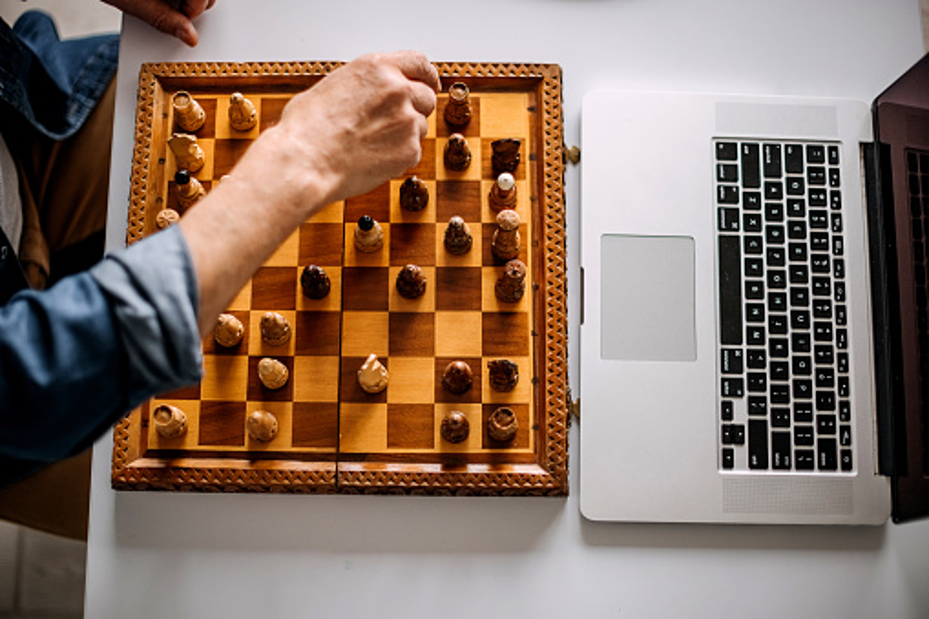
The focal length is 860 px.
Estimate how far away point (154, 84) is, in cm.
72.9
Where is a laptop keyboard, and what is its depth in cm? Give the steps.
Position in the image: (783, 309)
Edge pixels: (776, 145), (787, 470)
Apparent span = sqrt((787 - 776)^2 + (470 - 145)^2) = 325 px
Real span ≈ 27.1 cm
Depth = focal length * real span / apparent span = 860 * 27.1 / 325 = 71.7 cm
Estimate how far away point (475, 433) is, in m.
0.691
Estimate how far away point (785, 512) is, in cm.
69.7
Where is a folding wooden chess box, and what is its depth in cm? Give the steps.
Position in the image: (371, 307)
Edge pixels: (199, 490), (561, 92)
Apparent span = sqrt((561 - 199)^2 + (490 - 92)^2) = 538 px
Real span ≈ 43.9 cm
Depth = focal length * real span / apparent span = 860 * 43.9 / 538 = 70.2 cm
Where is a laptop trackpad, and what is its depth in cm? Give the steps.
Position in the image: (647, 298)
Edge pixels: (643, 236), (652, 360)
Apparent span = sqrt((652 - 643)^2 + (360 - 236)^2) = 124 px
Real span ≈ 10.4 cm
Depth = focal length * real span / apparent span = 860 * 10.4 / 124 = 72.1 cm
